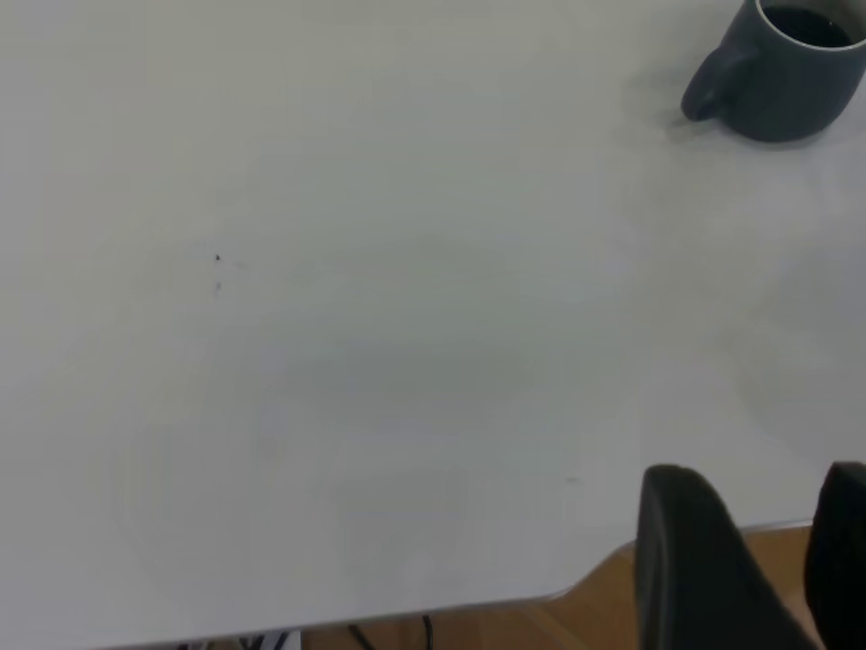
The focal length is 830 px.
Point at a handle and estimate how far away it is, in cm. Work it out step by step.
Pixel: (723, 71)
Edges: (688, 118), (744, 44)
Size in pixels = √((744 - 688)² + (118 - 44)²) = 93 px
Physical size ≈ 6.0 cm
Distance = focal length × physical size / size in pixels = 830 × 6.0 / 93 = 53.5 cm
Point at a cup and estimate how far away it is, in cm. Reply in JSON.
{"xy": [782, 73], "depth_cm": 52.0}
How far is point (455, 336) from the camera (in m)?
0.51
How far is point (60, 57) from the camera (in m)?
0.61
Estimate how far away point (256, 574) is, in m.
0.45
